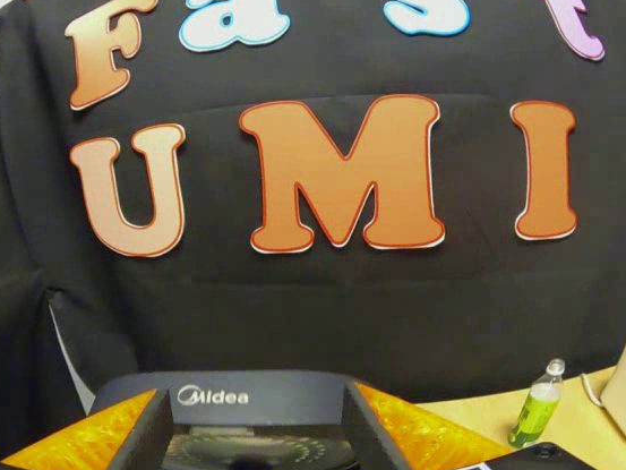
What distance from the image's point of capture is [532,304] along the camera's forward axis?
0.622 m

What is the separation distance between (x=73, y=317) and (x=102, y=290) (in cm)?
15.7

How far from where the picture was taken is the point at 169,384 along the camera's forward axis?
0.169 metres

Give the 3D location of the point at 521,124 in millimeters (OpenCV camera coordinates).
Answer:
(417, -239, 590)

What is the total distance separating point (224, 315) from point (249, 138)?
421 mm

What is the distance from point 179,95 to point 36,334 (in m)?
0.830

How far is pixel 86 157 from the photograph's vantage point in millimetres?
727

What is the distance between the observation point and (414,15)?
57.7 cm

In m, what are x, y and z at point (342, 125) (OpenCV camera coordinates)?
(0.058, -0.221, 0.618)

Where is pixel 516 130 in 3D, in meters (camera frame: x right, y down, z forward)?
(0.407, -0.224, 0.597)

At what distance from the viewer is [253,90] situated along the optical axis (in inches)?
24.87

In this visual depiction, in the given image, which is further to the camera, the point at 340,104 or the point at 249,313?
the point at 249,313

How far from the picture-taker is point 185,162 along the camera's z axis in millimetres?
683

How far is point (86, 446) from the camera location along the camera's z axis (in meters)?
0.080

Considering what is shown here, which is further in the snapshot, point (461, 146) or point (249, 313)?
point (249, 313)

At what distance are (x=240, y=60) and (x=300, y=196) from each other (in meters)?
0.334

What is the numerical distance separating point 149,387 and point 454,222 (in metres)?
0.595

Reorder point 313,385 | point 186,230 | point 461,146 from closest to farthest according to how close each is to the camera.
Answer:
point 313,385, point 461,146, point 186,230

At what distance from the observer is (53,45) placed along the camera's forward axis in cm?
67.3

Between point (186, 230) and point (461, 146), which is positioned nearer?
point (461, 146)

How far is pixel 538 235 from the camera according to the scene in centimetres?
61.0

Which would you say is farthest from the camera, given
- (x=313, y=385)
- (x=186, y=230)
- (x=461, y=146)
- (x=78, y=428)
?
(x=186, y=230)

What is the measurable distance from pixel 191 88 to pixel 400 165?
0.445 m
